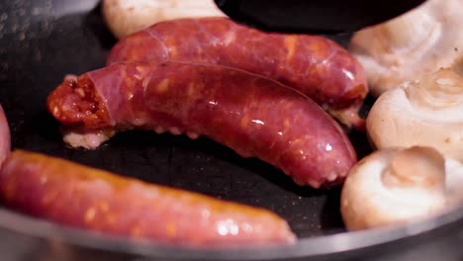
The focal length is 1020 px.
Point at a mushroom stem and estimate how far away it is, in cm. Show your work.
Position in the image: (416, 169)
Edges: (383, 172), (444, 168)
Span in the image = √((444 - 383)² + (172 - 168)²) = 61 px
Real span ≈ 2.0 cm
Depth = focal length · real span / span in the image = 1020 · 2.0 / 61 = 33.4 cm
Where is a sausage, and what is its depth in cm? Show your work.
Position in the image: (211, 115)
Edges: (65, 82), (350, 144)
Span in the image = √((350 - 65)² + (144 - 82)²) = 292 px
Real span ≈ 10.4 cm
Depth = focal length · real span / span in the image = 1020 · 10.4 / 292 = 36.3 cm
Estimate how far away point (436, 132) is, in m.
0.348
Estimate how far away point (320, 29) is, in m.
0.327
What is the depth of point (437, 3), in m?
0.387
